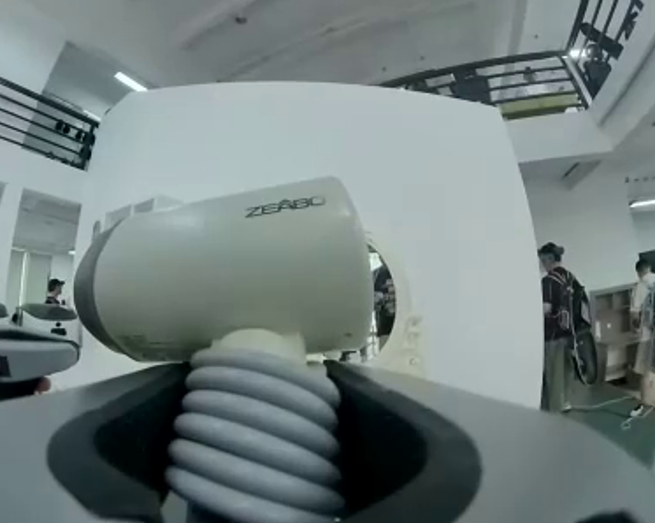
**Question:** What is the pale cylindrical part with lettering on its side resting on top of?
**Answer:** It sits on top of a grey ribbed, bellows-like column.

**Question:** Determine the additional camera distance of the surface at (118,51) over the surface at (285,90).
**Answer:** It's 1.25 meters farther away.

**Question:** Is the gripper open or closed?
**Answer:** Can't tell, no gripper jaws are clearly visible.

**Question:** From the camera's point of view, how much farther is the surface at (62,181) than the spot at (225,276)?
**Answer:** About 1.92 meters further away.

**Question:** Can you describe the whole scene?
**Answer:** The view is of a bright indoor space with white walls and upper-level railings. A large piece of pale equipment fills the foreground in front of a big white panel. A few people are standing in the background, including one wearing a backpack on the right.

